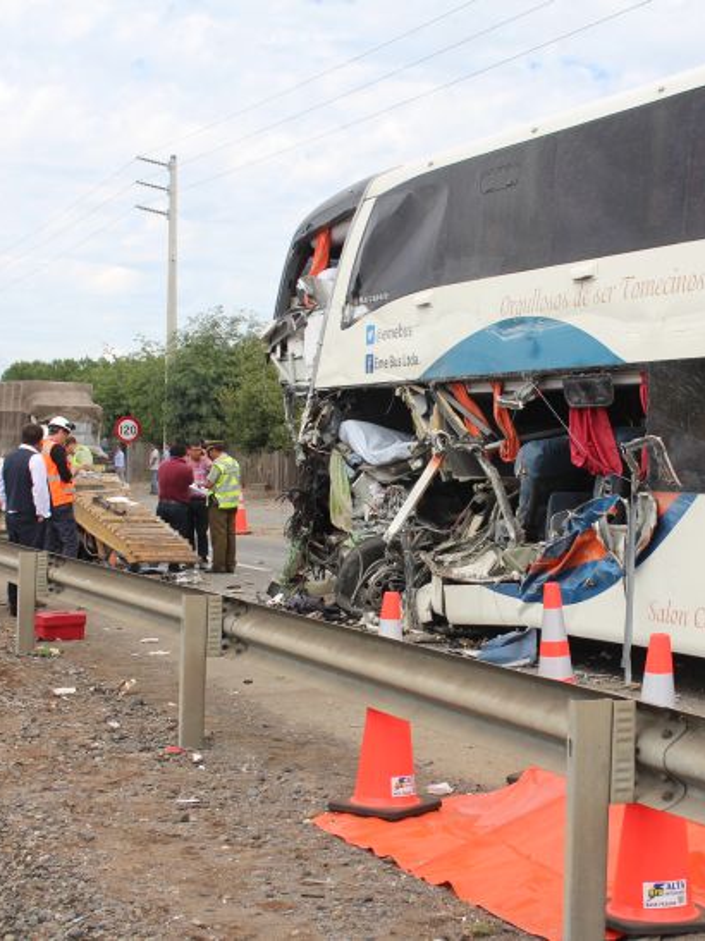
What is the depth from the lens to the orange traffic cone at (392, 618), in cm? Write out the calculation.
Opposite edges: (392, 590), (392, 638)
Real span across the line of sight ≈ 25.0 cm
Span in the image = 638 − 590 = 48 px
Focal length ≈ 1370 px
Depth = focal length × real span / span in the image = 1370 × 25.0 / 48 = 713.5 cm
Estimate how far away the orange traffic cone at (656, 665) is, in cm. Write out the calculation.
Opposite edges: (659, 632), (659, 706)
Real span across the line of sight ≈ 30.3 cm
Span in the image = 706 − 632 = 74 px
Depth = focal length × real span / span in the image = 1370 × 30.3 / 74 = 561.0 cm
